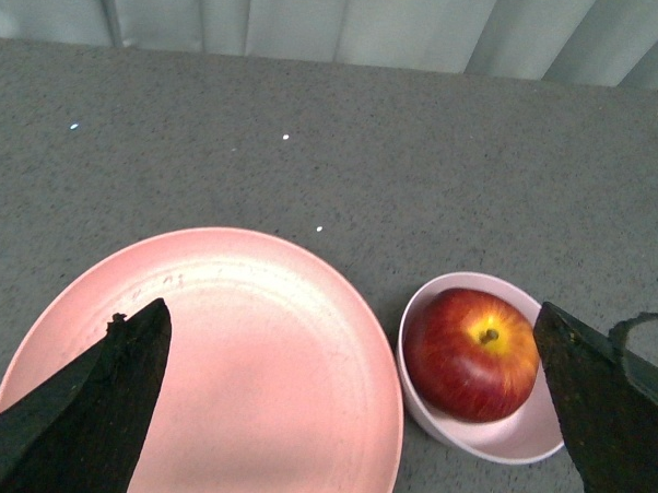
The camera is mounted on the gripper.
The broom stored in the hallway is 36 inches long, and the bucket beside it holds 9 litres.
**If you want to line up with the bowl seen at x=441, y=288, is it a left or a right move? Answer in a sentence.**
With the gripper as reference, the bowl seen at x=441, y=288 sits to the right.

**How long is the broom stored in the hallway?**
36 inches

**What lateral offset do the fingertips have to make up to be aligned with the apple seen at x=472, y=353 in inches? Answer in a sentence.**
Centering the tool tip on the apple seen at x=472, y=353 calls for a sideways translation of 3.2 in to the right.

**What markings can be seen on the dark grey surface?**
Small pale specks

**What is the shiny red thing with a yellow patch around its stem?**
It is an apple.

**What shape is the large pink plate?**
The large pink plate is round.

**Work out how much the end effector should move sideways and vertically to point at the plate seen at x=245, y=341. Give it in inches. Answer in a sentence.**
To center the plate seen at x=245, y=341 on the tool axis, the gripper moves 2.1 in to the left and 5.5 in down.

